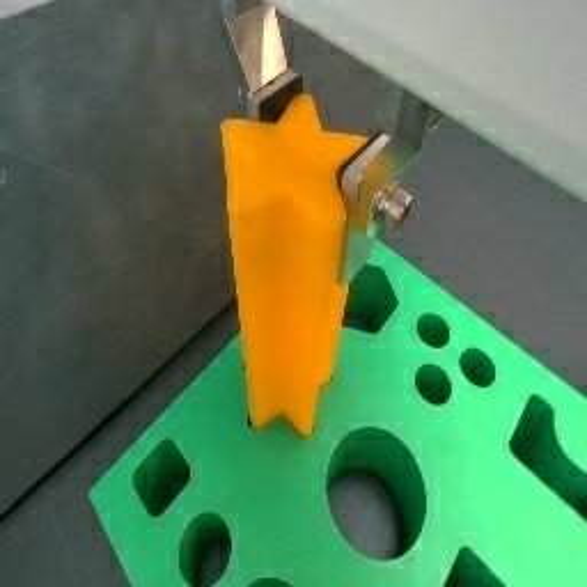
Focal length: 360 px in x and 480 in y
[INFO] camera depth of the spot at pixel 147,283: 272 mm.
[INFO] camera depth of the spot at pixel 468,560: 179 mm.
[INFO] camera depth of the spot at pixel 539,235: 354 mm.
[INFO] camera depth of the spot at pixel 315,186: 108 mm.
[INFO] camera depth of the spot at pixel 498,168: 408 mm.
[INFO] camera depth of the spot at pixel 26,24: 227 mm.
